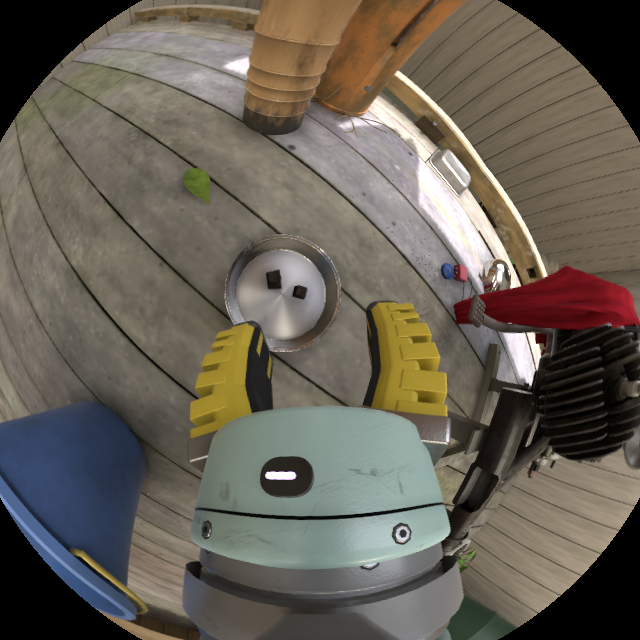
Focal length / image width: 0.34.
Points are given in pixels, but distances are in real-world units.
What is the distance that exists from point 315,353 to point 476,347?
423 millimetres

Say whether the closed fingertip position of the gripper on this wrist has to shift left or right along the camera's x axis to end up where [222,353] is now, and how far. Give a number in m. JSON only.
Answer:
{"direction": "left", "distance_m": 0.043}

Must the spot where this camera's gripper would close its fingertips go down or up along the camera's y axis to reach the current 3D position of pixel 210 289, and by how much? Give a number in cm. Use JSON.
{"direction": "up", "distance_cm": 5.6}

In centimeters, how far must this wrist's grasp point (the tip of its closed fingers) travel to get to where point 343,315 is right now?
22.6

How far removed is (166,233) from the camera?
0.25 meters

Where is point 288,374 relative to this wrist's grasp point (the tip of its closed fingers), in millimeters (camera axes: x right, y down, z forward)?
(-44, 66, 196)

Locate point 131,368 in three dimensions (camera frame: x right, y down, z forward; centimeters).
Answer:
(-28.0, 7.2, 23.8)

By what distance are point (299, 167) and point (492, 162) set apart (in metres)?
1.88

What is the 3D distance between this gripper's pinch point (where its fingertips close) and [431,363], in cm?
6.2

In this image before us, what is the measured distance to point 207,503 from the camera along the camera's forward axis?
3.0cm

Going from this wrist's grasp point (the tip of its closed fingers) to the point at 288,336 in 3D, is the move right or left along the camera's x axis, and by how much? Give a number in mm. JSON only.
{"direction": "left", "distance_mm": 41}

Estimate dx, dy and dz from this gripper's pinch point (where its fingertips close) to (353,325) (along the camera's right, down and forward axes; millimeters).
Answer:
(55, -5, 228)

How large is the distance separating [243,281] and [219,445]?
26.4 cm

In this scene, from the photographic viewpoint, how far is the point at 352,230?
34.4cm

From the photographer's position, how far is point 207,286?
0.28m

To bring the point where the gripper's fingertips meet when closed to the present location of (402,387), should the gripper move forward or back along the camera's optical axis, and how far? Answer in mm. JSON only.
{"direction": "back", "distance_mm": 54}

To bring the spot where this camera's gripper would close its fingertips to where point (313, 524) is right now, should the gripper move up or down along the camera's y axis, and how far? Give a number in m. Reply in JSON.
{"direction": "down", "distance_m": 0.018}

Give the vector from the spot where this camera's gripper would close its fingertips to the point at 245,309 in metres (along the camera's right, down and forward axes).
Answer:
(-0.097, -0.028, 0.165)

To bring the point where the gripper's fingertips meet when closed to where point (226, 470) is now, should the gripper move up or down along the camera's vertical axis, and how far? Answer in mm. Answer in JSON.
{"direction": "down", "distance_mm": 17}

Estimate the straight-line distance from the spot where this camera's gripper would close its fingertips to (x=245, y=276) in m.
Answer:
0.20
